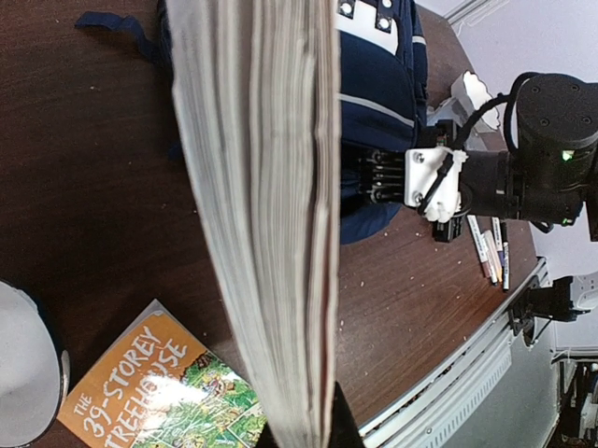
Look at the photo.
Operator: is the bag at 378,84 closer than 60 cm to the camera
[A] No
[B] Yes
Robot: B
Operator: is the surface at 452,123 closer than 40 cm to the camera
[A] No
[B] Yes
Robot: B
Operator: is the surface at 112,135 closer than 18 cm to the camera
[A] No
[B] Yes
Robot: A
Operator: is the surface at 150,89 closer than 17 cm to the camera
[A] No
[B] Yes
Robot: A
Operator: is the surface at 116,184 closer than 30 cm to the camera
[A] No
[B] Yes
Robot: B
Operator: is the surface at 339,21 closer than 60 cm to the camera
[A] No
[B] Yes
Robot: B
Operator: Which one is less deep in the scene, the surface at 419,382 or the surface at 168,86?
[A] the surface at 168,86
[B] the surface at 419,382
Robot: A
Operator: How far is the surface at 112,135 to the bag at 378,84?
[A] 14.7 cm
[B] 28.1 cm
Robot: B
